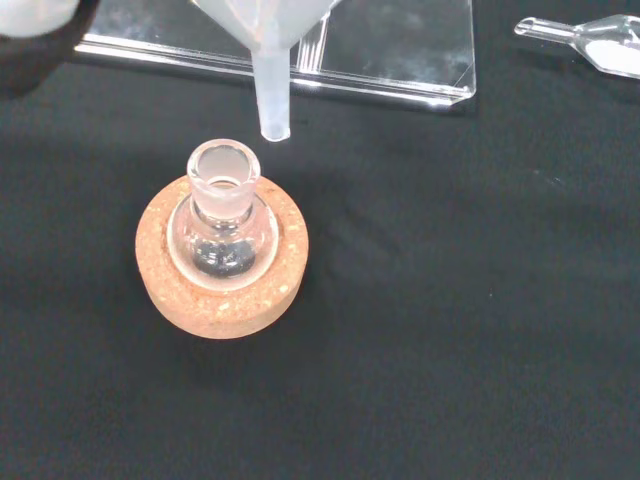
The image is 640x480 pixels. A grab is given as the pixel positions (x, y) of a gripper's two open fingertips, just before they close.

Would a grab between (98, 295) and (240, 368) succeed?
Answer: No

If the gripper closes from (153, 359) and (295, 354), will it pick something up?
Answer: No

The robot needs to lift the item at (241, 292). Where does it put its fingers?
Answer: [[138, 208], [305, 213]]

